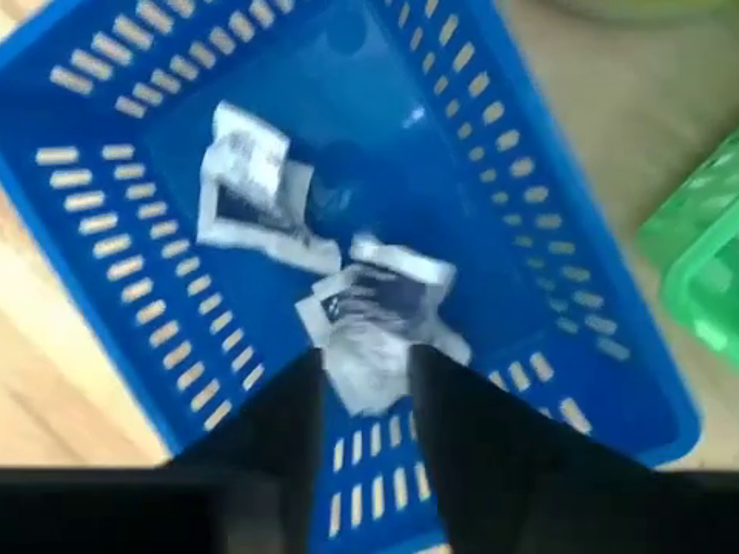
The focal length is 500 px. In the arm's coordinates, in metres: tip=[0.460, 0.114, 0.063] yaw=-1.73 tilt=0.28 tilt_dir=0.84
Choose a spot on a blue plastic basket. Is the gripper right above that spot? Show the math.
Blue plastic basket: at (387, 79)
Going straight down, the gripper lands at: (383, 314)
Offset right in the image ≈ -0.003 m
Offset up in the image ≈ 0.068 m
Image right, in the arm's axes = (cos(yaw), sin(yaw)) = (cos(-1.73), sin(-1.73)) = (-0.159, -0.987)
Image up, in the arm's axes = (-sin(yaw), cos(yaw)) = (0.987, -0.159)
Move = offset right · image right + offset up · image up = -0.003 · (-0.159, -0.987) + 0.068 · (0.987, -0.159) = (0.068, -0.008) m
Goal = tip + move = (0.460, 0.114) + (0.068, -0.008) = (0.528, 0.106) m
Length of the move = √(0.068² + (-0.008)²) = 0.068 m
Lined up (within 0.02 m)? 0.068 ≥ 0.02, so no
